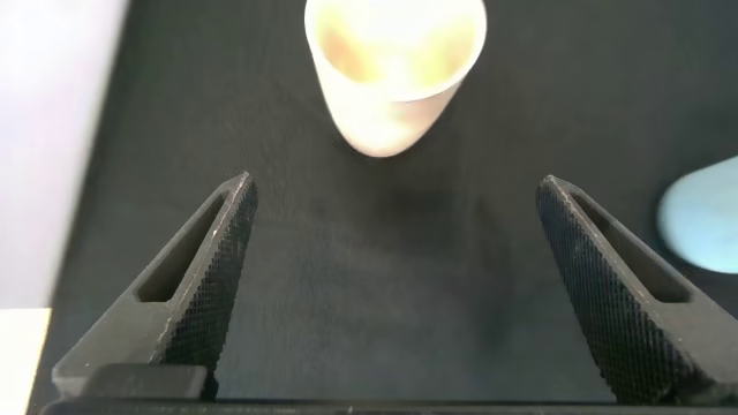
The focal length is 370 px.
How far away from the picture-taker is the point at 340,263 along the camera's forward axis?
9.11 inches

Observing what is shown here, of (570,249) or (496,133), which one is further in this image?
(496,133)

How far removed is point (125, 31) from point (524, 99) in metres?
0.293

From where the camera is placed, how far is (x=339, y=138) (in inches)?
9.92

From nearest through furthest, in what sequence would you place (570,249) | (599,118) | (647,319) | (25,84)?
(647,319) < (570,249) < (25,84) < (599,118)

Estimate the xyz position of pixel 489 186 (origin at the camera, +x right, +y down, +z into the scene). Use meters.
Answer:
(0.084, -0.013, 0.246)

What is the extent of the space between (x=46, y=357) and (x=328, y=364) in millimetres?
164

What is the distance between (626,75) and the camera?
26.8 centimetres

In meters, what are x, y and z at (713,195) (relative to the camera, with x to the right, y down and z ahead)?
(0.197, -0.006, 0.207)

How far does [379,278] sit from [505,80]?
6.58 inches

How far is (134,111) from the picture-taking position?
254 millimetres

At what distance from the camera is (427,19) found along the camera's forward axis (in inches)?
7.22

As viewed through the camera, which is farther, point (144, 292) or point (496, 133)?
point (496, 133)

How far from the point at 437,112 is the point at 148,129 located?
19.4 centimetres

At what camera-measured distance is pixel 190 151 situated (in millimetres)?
248

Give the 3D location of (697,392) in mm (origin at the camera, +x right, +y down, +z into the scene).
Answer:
(58, 32, 64)

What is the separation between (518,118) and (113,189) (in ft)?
0.905

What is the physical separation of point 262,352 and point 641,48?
338 mm

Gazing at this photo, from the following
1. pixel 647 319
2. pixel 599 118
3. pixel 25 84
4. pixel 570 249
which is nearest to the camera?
pixel 647 319

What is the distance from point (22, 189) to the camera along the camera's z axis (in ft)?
0.722

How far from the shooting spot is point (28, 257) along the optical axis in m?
0.222

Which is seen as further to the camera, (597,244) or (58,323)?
(58,323)

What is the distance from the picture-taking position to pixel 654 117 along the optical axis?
0.855 feet
